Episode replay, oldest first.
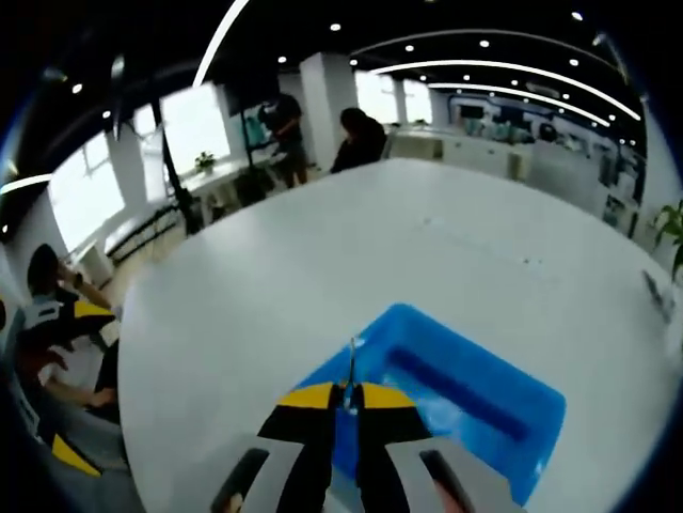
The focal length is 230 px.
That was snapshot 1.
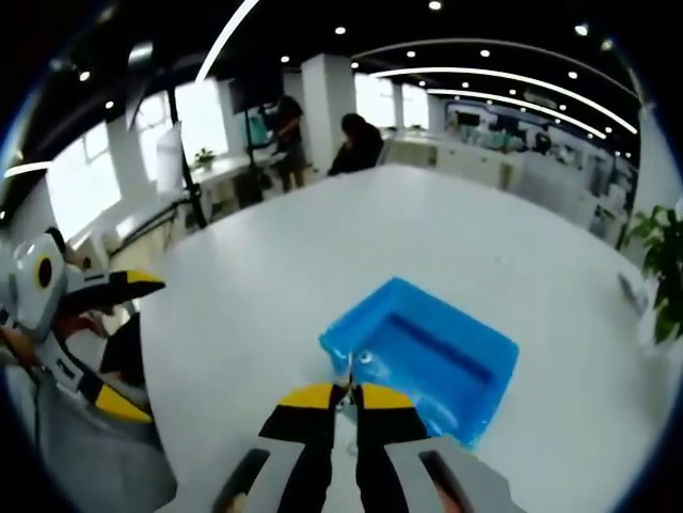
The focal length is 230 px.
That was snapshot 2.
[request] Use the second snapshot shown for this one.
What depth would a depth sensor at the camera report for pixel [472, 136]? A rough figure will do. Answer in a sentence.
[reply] The camera is separated from pixel [472, 136] by 146 in.
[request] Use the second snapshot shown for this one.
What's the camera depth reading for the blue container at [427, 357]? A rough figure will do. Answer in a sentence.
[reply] The z-distance from the camera to the blue container at [427, 357] is 9 in.
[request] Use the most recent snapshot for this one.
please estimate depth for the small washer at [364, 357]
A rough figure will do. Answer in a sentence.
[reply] From the look of it, the small washer at [364, 357] is 10 in from the camera.
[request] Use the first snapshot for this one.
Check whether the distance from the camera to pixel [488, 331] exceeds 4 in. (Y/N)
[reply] Y.
